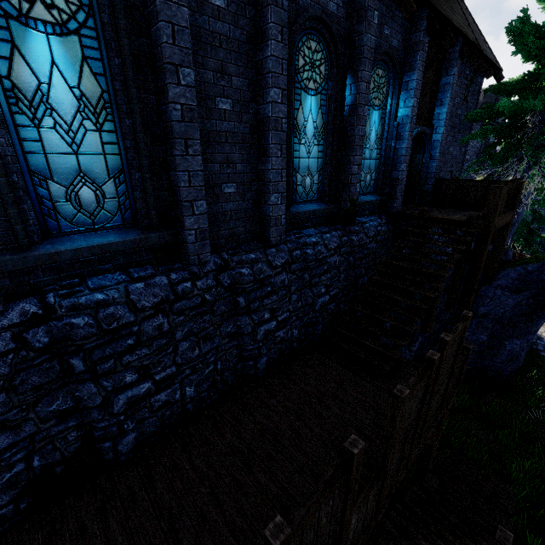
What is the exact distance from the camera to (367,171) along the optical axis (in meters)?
8.92

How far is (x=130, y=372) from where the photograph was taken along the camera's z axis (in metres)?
4.48

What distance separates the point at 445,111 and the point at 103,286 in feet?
42.5

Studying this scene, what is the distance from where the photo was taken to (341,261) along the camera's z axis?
8.01 m

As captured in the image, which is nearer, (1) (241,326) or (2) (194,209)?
(2) (194,209)

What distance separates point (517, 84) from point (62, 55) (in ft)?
52.6

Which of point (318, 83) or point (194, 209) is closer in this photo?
point (194, 209)

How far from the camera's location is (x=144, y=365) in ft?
15.2

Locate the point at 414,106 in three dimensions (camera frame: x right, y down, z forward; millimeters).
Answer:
(4573, -5370, 8789)

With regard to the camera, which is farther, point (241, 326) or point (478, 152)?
point (478, 152)

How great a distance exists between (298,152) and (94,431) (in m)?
6.91

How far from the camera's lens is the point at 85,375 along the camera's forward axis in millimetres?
4109

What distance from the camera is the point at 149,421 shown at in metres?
4.83

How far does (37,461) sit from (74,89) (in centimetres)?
524

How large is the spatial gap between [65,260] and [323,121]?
642cm

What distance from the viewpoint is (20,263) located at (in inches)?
143

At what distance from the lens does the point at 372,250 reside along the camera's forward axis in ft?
29.9

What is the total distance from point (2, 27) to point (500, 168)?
15897 mm

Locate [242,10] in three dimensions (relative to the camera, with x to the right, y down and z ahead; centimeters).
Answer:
(-54, -464, 483)

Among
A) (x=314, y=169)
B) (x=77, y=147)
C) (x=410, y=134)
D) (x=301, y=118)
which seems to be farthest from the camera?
(x=410, y=134)

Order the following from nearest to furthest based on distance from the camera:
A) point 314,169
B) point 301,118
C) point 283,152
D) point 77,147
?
point 77,147 < point 283,152 < point 301,118 < point 314,169

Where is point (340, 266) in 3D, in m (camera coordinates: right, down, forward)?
(1.99, -0.16, 8.00)

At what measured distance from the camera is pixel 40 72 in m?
3.46
